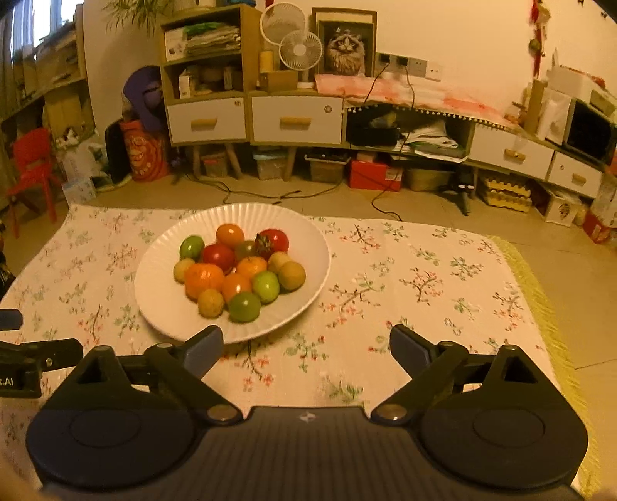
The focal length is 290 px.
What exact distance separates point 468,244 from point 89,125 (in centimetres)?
194.1

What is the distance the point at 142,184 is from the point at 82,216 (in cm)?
101.9

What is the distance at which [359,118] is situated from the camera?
1.009 metres

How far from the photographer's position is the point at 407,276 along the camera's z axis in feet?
1.063

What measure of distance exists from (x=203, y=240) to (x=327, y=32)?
1.205 m

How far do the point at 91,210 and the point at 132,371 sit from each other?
0.532 m

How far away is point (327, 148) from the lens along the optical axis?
45.75 inches

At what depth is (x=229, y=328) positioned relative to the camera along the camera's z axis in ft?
0.789

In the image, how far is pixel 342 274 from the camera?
33.1 centimetres

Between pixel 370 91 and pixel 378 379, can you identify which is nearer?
pixel 378 379

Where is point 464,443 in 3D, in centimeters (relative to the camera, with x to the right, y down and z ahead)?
(3.1, 3.5, 4.1)

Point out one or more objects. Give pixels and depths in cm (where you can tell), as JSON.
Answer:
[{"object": "white ribbed plate", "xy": [154, 293], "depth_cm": 26.9}, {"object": "red chair", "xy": [31, 170]}, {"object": "yellow-green fringe", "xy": [540, 293], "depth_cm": 31.0}]

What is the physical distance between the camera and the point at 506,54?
86.4 cm

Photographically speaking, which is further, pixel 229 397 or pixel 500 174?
pixel 500 174

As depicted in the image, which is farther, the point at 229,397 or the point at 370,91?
the point at 370,91

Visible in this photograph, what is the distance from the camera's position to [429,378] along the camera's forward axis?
0.069 meters

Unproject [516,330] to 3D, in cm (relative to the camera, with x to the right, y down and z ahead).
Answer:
(23.8, 7.7, 25.4)

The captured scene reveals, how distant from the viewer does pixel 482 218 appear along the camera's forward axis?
107.5 centimetres
